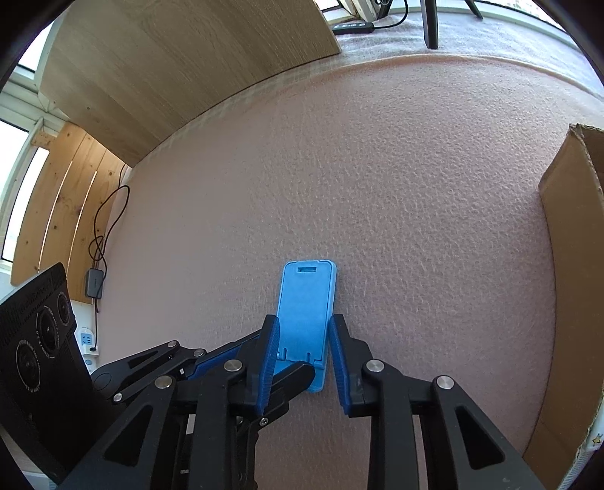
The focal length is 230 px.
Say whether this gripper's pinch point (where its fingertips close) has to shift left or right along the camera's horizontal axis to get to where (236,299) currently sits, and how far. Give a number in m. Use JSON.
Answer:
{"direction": "left", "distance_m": 0.054}

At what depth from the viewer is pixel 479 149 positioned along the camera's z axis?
4.38 inches

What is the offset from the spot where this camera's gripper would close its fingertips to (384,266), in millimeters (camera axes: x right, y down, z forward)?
(46, -34, 2)

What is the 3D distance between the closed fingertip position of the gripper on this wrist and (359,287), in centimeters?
3.9

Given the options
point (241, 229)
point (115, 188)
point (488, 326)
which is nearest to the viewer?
point (488, 326)

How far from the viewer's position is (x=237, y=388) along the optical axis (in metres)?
0.068

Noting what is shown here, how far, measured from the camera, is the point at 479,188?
11.0 centimetres

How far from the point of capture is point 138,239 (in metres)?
0.303

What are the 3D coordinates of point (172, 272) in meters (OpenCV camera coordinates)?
(-0.145, 0.012, 0.231)

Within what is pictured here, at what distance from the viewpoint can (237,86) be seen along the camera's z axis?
25.9cm

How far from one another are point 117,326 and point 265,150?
376 millimetres

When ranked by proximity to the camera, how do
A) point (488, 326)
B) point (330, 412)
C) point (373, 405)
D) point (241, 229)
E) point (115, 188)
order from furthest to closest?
point (115, 188), point (241, 229), point (330, 412), point (488, 326), point (373, 405)

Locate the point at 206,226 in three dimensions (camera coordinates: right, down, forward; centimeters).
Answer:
(-9.6, -3.5, 21.7)

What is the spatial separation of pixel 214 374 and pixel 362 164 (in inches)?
6.04

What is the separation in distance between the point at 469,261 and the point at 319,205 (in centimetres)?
10.6

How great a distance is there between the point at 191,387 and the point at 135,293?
0.295 m

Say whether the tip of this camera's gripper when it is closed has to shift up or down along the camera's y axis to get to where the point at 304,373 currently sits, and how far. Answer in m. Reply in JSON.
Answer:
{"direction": "down", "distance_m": 0.020}

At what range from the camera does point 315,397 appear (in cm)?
13.2

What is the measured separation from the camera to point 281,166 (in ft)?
0.612

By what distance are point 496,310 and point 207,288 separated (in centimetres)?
21.9

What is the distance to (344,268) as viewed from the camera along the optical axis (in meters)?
0.143

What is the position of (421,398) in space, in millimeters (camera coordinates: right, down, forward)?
(40, 46, 61)

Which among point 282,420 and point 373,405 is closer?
point 373,405

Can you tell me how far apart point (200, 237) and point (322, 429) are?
0.659 ft

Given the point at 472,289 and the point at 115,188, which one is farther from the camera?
the point at 115,188

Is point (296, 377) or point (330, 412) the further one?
point (330, 412)

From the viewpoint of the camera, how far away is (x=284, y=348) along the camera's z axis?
0.419 feet
